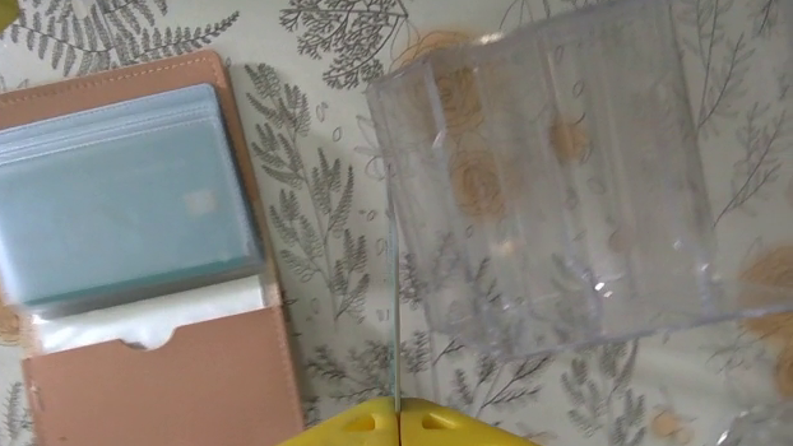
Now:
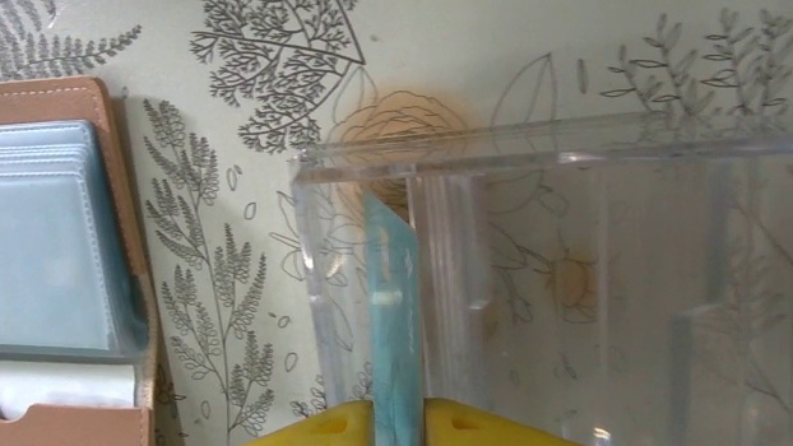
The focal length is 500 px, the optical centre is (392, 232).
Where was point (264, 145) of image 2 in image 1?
[343, 84]
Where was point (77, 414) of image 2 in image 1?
[217, 325]
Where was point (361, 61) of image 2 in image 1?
[405, 15]
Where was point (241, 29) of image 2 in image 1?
[317, 4]
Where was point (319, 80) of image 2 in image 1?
[378, 32]
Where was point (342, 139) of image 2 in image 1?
[401, 67]
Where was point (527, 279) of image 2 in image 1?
[536, 144]
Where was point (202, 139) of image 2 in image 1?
[294, 87]
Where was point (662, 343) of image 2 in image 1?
[625, 169]
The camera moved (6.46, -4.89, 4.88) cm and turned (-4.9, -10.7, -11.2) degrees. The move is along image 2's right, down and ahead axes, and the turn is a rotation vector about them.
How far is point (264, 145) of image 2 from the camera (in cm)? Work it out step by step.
In image 1: (343, 84)
Lens distortion: small
With the camera's turn undone = (343, 84) rotated by (4.9, 10.7, 11.2) degrees = (471, 38)
Shift in x = 471 − 264 = 207 px
Pixels from centre = 471 − 392 = 79 px
Depth = (focal length × move right − pixels from centre × move ahead) / shift = (500 × 6.46 − 79 × 4.88) / 207 = (3230 − 385.52) / 207 = 2844.48 / 207 = 13.7 cm
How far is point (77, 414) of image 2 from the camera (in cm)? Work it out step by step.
In image 1: (217, 325)
Lens distortion: small
With the camera's turn undone = (217, 325) rotated by (4.9, 10.7, 11.2) degrees = (307, 253)
Shift in x = 307 − 77 = 230 px
Pixels from centre = 307 − 392 = -85 px
Depth = (focal length × move right − pixels from centre × move ahead) / shift = (500 × 6.46 − (-85) × 4.88) / 230 = (3230 − (-414.8)) / 230 = 3644.8 / 230 = 15.8 cm
